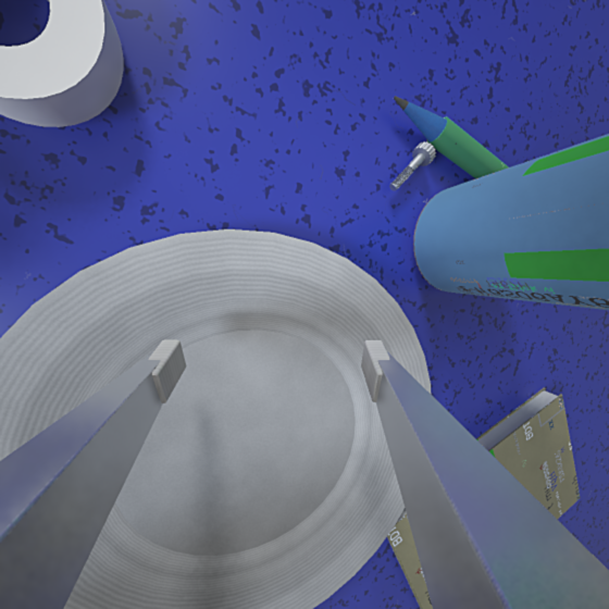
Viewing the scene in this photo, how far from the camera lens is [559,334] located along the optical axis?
0.726 ft

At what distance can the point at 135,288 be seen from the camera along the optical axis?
0.366 feet

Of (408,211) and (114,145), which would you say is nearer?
(114,145)

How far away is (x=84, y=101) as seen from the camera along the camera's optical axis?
3.94 inches

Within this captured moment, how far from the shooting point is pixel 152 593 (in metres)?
0.14

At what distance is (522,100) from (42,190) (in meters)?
0.28

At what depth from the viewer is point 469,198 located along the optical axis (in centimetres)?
12.9

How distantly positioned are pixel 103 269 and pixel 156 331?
1.29 inches

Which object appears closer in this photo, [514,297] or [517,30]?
[514,297]

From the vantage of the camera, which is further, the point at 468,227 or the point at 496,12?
the point at 496,12

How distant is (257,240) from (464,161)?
0.14 meters

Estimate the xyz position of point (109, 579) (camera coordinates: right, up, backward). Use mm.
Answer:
(-95, -134, -128)

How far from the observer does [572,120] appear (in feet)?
0.63

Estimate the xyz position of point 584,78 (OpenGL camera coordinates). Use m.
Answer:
(0.203, 0.163, -0.190)

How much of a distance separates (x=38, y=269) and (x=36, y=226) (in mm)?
18

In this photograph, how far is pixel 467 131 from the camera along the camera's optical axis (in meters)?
0.17

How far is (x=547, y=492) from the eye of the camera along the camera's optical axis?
0.23m
